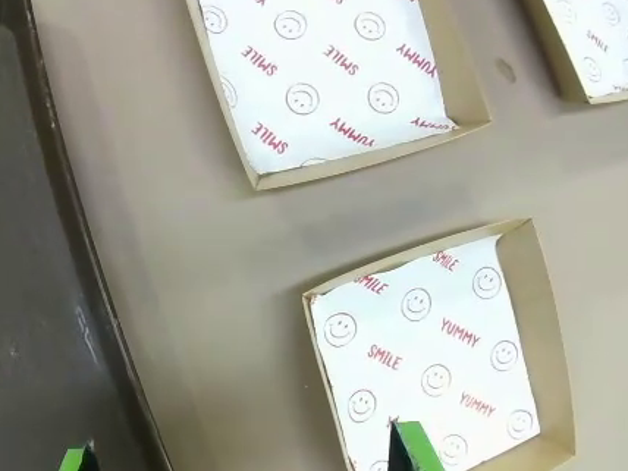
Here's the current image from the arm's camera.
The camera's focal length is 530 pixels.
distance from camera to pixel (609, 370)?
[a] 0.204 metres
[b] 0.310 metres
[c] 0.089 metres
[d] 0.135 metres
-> [b] 0.310 metres
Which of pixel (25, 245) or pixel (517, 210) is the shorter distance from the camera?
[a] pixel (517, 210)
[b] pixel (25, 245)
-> [b] pixel (25, 245)
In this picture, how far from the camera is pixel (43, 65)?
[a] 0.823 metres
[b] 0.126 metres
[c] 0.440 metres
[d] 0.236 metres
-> [d] 0.236 metres
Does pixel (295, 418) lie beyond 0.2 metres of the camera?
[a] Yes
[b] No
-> [a] Yes
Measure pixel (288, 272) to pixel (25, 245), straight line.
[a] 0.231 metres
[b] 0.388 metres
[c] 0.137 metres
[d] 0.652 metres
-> [c] 0.137 metres
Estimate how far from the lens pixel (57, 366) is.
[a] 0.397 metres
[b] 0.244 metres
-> [b] 0.244 metres
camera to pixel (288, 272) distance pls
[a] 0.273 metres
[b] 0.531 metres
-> [a] 0.273 metres
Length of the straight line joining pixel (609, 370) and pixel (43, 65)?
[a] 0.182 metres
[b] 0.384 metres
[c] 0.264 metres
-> [b] 0.384 metres
